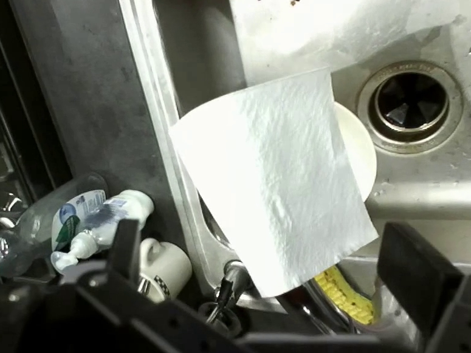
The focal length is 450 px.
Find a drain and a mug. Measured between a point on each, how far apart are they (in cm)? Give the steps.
Drain: at (411, 101), depth ≈ 56.4 cm
Mug: at (165, 263), depth ≈ 60.8 cm
Difference in the image plane ≈ 37.8 cm
Depth difference = 60.8 - 56.4 = 4.4 cm
Distance = √(difference in the image plane² + depth difference²) = √(37.8² + 4.4²) = 38.1 cm
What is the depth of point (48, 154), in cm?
66.3
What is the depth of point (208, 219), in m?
0.604
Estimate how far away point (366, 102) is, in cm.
56.6
